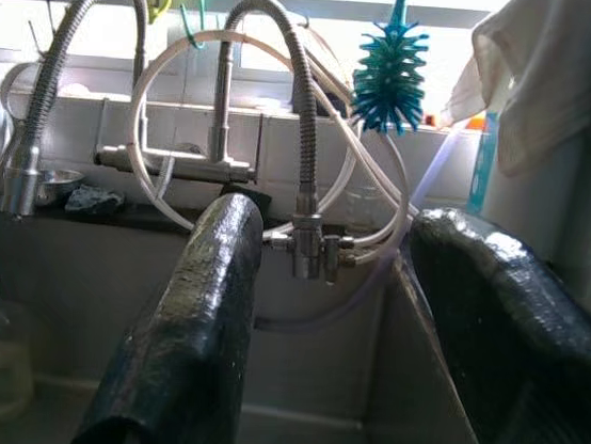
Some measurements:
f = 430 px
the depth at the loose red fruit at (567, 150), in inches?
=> Can't see any loose red fruit
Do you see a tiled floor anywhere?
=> No
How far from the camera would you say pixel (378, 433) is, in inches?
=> 16.5
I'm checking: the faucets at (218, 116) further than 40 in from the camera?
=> No
